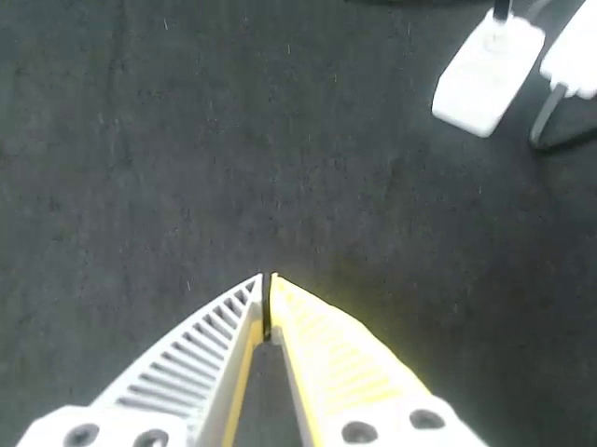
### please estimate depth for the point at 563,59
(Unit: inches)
7 in, roughly.

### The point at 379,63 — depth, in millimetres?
It's about 209 mm away.

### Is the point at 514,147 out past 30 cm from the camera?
no

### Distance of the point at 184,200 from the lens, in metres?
Looks like 0.18 m.

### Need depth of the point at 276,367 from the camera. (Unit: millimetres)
Close to 153 mm.

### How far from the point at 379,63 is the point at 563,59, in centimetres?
I get 8 cm.

